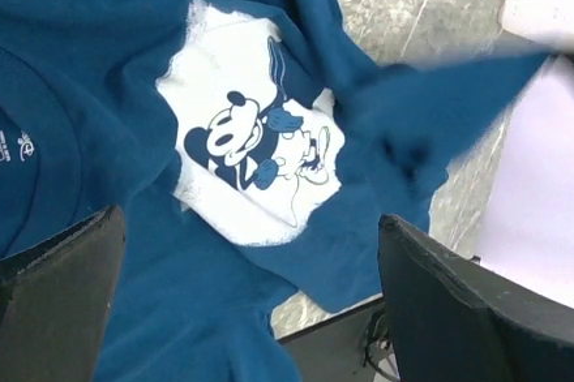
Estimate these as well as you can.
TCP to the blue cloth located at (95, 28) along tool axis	12cm
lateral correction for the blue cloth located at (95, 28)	Left
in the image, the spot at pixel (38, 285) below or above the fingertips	Below
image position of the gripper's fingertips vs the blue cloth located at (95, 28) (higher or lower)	Lower
